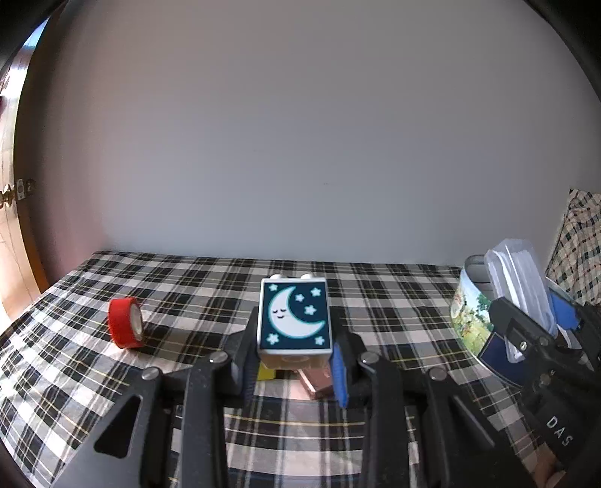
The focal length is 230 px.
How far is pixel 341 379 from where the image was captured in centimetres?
7.2

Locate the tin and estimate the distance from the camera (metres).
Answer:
(466, 312), 0.214 metres

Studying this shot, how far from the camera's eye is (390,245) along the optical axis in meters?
0.40

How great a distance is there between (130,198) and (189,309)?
28.7cm

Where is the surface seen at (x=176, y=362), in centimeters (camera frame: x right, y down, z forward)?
(-11.4, 10.3, 18.7)

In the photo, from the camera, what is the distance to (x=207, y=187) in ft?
1.18

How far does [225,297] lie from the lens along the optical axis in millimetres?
294

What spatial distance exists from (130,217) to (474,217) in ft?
2.34

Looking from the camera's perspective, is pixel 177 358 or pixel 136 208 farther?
pixel 136 208

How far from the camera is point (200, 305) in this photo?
0.900 ft

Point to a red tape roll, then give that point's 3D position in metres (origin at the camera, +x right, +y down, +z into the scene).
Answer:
[126, 327], at (-0.160, 0.068, 0.171)

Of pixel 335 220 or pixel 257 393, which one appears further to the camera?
pixel 335 220

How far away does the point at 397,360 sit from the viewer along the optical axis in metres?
0.20

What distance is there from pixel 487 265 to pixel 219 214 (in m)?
0.38

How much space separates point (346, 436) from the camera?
131 millimetres

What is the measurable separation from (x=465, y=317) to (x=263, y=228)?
1.100ft

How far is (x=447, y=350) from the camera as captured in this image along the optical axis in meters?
0.20

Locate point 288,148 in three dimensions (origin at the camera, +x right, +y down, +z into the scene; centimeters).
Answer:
(-0.7, -17.0, 33.4)
